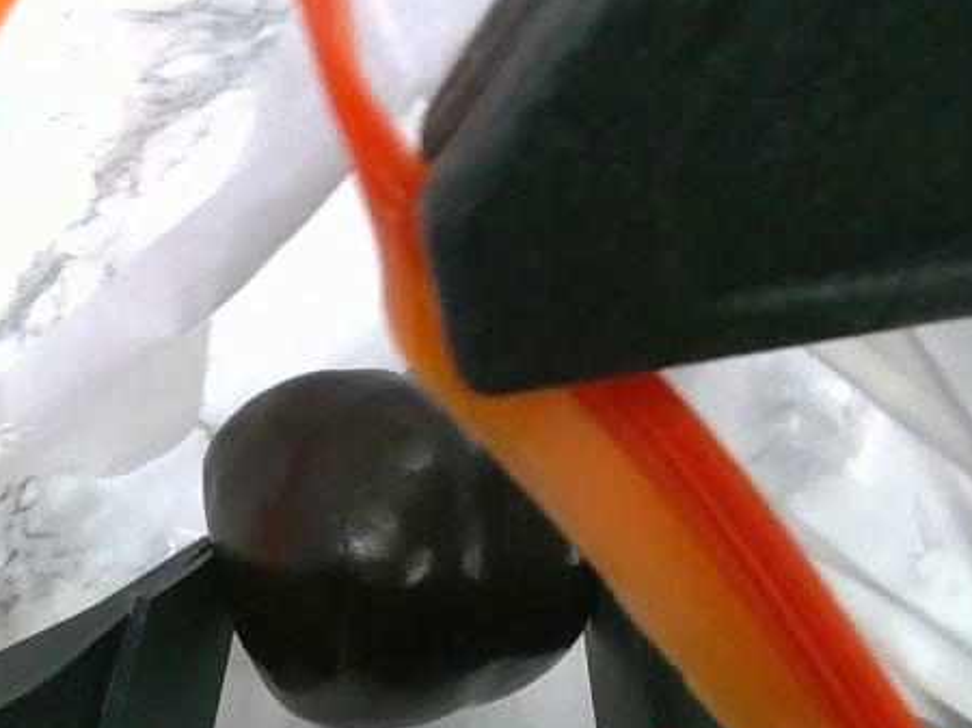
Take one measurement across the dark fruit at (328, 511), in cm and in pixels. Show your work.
Real size ~ 5.9 cm
Edges: (241, 409), (491, 701)
Size in the image = sqrt((491 - 241)**2 + (701 - 409)**2) = 384 px
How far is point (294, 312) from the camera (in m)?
0.231
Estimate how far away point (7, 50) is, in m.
0.246
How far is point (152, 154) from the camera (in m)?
0.243
